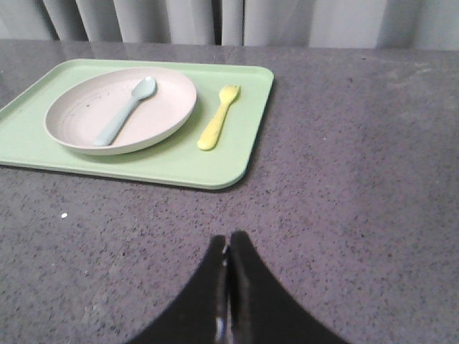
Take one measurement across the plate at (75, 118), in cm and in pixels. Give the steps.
Physical span ≈ 19.4 cm
Opposite edges: (45, 130), (196, 93)
Span in the image = √((196 − 45)² + (130 − 93)²) = 155 px
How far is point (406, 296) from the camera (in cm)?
27.4
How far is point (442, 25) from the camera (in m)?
0.571
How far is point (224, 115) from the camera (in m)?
0.476
